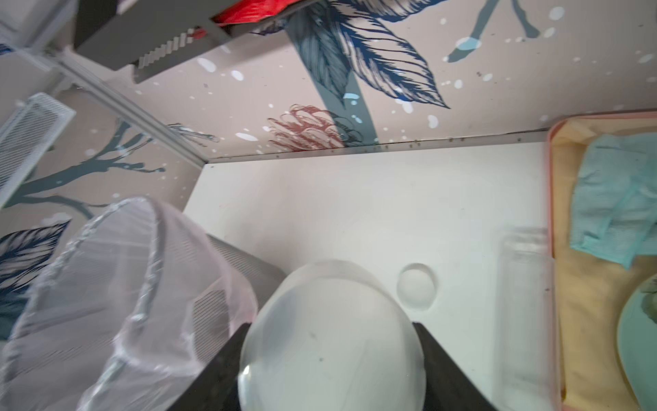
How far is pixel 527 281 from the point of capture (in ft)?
0.99

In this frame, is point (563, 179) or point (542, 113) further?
point (542, 113)

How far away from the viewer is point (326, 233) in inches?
18.27

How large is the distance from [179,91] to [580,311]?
0.80m

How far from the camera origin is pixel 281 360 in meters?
0.07

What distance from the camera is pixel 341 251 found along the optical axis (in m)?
0.43

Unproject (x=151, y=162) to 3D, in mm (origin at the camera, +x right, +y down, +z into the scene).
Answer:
(-545, -115, 704)

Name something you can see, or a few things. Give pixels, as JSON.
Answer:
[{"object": "clear lid", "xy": [331, 338]}]

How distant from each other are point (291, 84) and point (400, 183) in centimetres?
27.9

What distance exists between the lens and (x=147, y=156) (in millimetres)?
692

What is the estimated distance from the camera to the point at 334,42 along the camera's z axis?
361 millimetres

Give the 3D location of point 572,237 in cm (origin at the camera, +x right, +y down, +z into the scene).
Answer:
(30.3, 4.1, 28.7)

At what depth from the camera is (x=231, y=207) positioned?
2.057 ft

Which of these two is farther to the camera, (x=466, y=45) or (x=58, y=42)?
(x=58, y=42)

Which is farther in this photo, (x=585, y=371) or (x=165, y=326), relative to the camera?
(x=585, y=371)

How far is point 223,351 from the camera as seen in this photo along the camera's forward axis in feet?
0.25

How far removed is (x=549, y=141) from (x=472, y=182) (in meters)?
0.11

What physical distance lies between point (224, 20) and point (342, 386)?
0.821 feet
